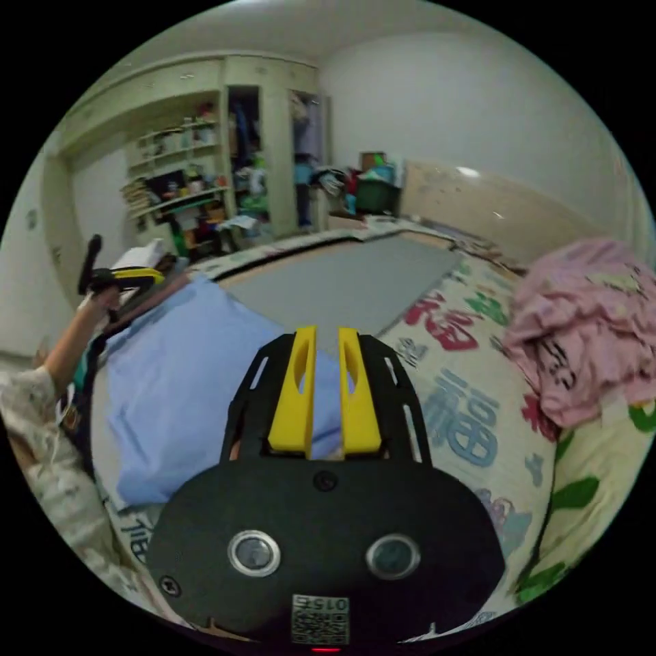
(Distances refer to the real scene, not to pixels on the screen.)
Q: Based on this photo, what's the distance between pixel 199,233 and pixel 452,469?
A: 4.35 meters
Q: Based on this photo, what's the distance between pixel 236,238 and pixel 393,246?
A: 3.02 meters
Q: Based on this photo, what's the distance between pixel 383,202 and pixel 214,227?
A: 2.90 meters
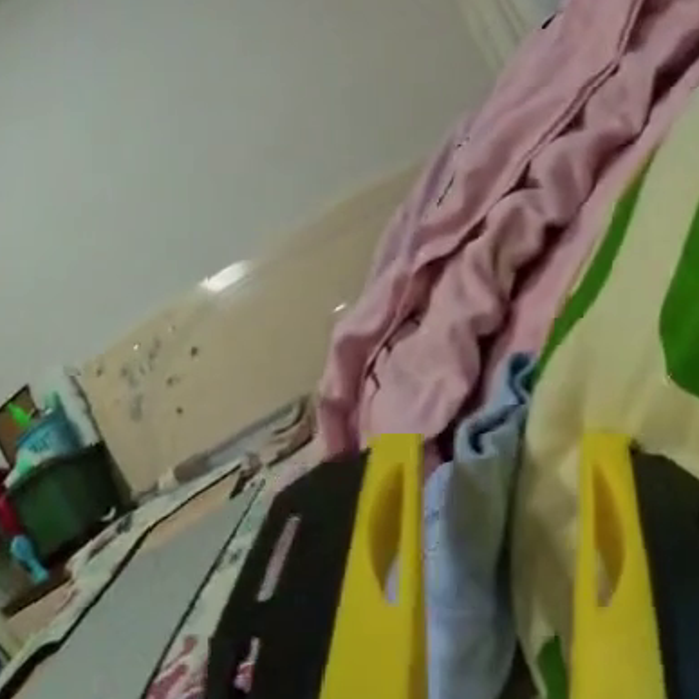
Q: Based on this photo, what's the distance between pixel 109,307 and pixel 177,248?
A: 0.56 meters
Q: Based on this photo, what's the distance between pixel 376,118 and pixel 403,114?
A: 0.14 meters
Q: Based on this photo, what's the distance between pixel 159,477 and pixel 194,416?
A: 0.40 meters
